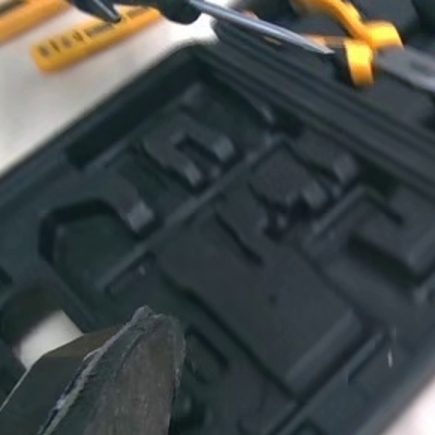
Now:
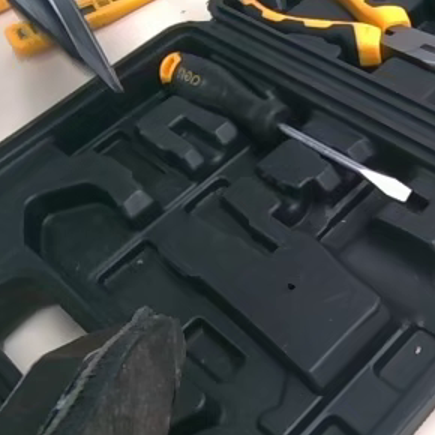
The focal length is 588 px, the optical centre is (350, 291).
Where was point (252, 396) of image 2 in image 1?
[235, 400]
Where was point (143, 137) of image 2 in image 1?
[147, 153]
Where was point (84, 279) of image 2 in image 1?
[92, 288]
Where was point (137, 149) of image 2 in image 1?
[143, 163]
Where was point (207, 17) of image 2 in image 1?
[212, 36]
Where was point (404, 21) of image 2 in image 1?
[394, 39]
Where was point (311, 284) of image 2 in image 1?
[292, 296]
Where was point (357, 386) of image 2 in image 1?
[330, 392]
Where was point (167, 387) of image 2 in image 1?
on the gripper
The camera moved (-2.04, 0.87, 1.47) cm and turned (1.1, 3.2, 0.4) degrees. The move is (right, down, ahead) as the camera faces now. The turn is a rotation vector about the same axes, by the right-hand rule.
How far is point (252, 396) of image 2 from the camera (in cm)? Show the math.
In image 1: (235, 400)
Lens distortion: small
With the camera's turn undone = (235, 400) rotated by (-1.1, -3.2, -0.4) degrees = (201, 414)
Parallax in x = 201 - 252 = -51 px
Pixels from centre = 201 - 350 = -149 px
Depth = (focal length × move right - pixels from centre × move ahead) / parallax = (588 × (-2.04) - (-149) × 1.47) / (-51) = (-1199.52 - (-219.03)) / (-51) = -980.49 / (-51) = 19.2 cm
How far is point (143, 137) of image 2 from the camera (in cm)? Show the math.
In image 1: (147, 153)
Lens distortion: small
With the camera's turn undone = (147, 153) rotated by (-1.1, -3.2, -0.4) degrees = (110, 164)
Parallax in x = 110 - 143 = -33 px
Pixels from centre = 110 - 350 = -240 px
Depth = (focal length × move right - pixels from centre × move ahead) / parallax = (588 × (-2.04) - (-240) × 1.47) / (-33) = (-1199.52 - (-352.8)) / (-33) = -846.72 / (-33) = 25.7 cm
